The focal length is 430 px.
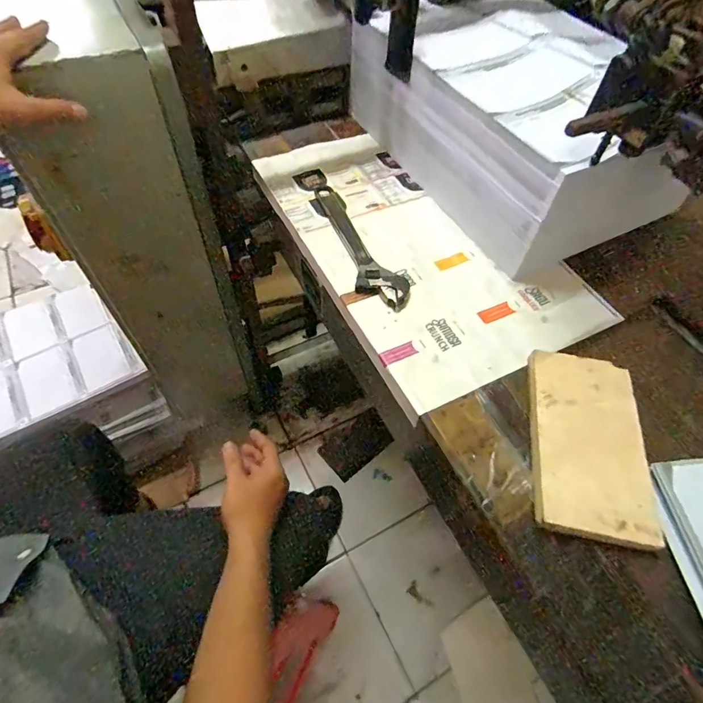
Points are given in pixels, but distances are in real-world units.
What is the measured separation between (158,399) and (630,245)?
34.97 inches

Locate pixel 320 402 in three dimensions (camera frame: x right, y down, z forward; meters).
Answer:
(-0.086, 0.142, 1.176)

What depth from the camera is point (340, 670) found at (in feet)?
2.779

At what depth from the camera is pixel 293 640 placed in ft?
2.850

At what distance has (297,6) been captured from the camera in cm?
61.9

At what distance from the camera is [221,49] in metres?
0.586

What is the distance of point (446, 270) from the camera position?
0.542 metres

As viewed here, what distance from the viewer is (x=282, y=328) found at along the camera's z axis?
50.00 inches

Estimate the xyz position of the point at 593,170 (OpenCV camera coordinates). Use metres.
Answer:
(0.329, -0.246, 0.578)

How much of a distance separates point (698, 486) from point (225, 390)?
93.2 cm

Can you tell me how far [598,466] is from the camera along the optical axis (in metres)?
0.394

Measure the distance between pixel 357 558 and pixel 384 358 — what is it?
2.268 feet

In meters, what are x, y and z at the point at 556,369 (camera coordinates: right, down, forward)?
(0.213, 0.019, 0.443)

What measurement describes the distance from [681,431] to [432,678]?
708 mm

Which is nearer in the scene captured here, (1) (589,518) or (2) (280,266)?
(1) (589,518)

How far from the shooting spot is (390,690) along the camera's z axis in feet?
2.701

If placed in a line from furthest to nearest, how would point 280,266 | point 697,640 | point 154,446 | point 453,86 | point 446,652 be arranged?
point 280,266 > point 154,446 > point 446,652 > point 453,86 > point 697,640

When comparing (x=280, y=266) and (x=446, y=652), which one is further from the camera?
(x=280, y=266)

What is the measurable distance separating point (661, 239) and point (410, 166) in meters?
0.352

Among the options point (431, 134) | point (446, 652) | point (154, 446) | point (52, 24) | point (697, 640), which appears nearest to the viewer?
point (697, 640)

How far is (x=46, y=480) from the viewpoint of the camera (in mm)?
747

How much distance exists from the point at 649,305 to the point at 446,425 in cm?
32.0

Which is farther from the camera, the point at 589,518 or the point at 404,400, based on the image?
the point at 404,400
